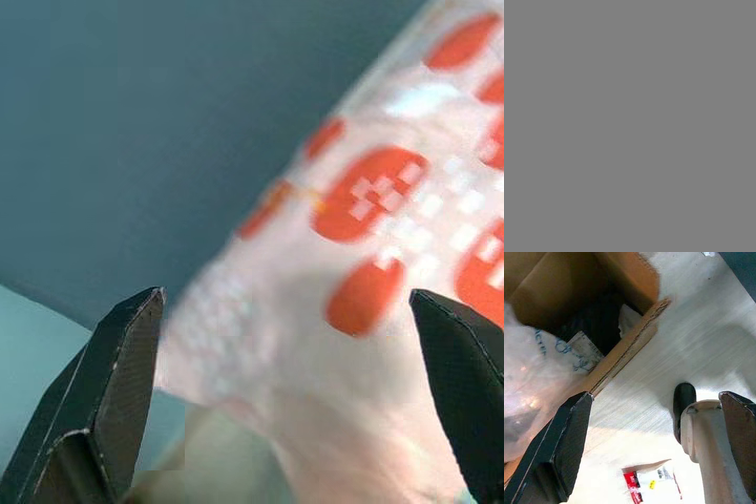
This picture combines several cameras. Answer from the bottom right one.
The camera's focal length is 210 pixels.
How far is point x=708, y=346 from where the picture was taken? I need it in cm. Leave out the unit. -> 60.7
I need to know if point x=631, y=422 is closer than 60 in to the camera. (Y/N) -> Y.
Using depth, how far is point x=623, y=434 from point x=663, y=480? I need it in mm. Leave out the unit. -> 183
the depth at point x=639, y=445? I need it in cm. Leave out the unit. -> 63.6
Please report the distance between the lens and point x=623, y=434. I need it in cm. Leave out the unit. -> 64.0
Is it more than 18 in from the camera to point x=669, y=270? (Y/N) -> Y.
